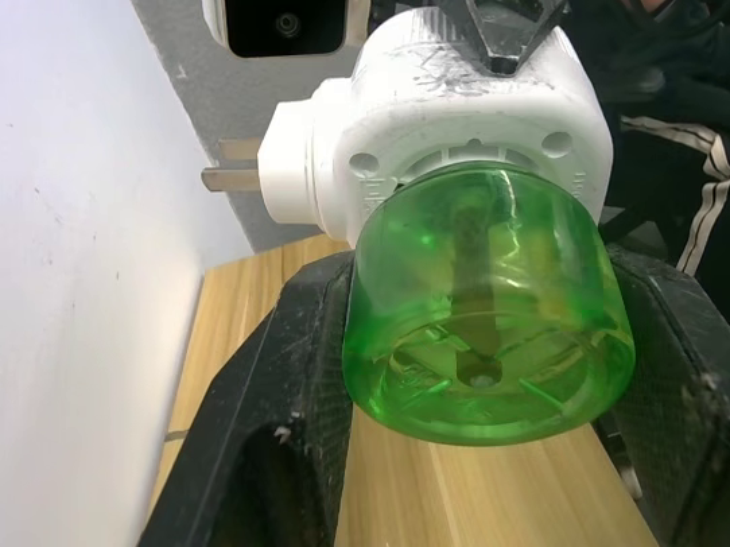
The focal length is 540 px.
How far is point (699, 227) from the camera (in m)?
0.900
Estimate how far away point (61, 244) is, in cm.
34.0
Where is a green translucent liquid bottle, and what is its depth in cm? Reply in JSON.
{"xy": [489, 337], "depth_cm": 7.2}
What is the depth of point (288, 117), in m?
0.121
